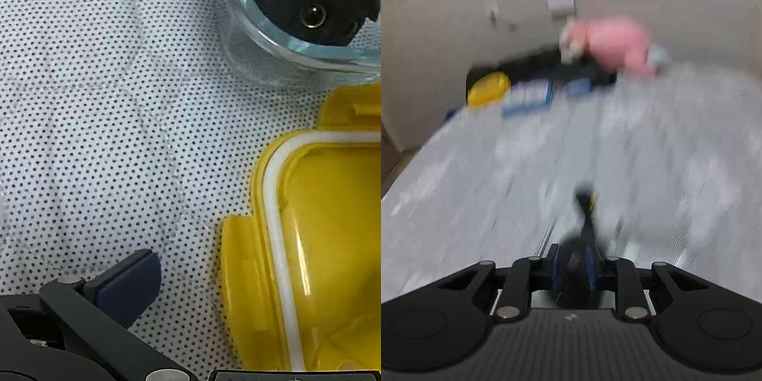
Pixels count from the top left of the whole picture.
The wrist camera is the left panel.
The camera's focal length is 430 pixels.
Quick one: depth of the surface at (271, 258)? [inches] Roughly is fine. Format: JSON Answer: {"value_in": 7}
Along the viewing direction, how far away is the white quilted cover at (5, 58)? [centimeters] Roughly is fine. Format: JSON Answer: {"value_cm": 17}
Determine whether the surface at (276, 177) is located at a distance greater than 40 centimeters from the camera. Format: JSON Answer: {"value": false}
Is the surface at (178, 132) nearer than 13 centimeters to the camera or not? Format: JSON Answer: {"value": false}
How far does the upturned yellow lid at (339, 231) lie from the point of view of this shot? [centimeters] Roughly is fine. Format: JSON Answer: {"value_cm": 19}
